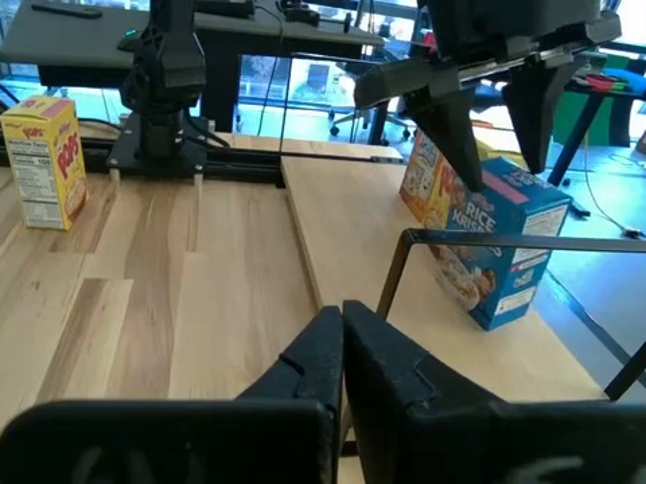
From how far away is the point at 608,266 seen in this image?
2343mm

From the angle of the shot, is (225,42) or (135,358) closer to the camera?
(135,358)

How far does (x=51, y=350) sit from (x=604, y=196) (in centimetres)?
360.5

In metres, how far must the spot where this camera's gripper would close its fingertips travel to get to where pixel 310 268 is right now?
0.298

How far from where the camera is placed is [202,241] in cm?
48.2

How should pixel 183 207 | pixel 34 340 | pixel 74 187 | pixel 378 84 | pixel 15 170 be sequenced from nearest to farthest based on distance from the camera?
pixel 378 84, pixel 34 340, pixel 15 170, pixel 74 187, pixel 183 207

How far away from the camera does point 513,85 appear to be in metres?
0.330

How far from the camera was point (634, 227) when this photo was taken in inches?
109.09

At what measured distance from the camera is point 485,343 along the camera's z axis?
1.163 ft

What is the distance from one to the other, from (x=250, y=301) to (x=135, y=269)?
12.1 cm

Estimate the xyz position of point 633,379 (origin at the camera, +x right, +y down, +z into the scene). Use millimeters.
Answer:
(215, 96, 312)

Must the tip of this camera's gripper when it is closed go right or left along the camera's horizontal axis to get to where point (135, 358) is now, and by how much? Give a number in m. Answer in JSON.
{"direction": "left", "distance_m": 0.153}

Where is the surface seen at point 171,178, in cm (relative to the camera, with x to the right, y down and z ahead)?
(-20.7, -8.7, 58.4)

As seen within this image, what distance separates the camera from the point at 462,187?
397 mm

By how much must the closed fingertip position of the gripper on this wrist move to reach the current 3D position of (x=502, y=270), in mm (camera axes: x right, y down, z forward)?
(131, 4, 229)

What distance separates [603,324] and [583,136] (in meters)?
1.563

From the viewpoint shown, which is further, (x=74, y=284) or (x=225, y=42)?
(x=225, y=42)

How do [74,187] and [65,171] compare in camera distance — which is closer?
[65,171]

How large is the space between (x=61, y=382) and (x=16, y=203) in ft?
0.905

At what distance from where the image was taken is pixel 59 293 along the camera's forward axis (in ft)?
1.233

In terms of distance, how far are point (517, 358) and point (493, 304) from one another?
0.147ft

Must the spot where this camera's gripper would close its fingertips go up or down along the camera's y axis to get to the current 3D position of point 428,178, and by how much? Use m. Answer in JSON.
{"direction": "up", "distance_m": 0.089}

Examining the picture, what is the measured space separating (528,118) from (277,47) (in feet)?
2.475

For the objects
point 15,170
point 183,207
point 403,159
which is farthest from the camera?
point 403,159

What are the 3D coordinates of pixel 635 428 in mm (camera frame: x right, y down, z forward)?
(25, 15, 37)

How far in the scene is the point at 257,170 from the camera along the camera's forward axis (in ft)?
2.022

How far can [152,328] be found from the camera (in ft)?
1.189
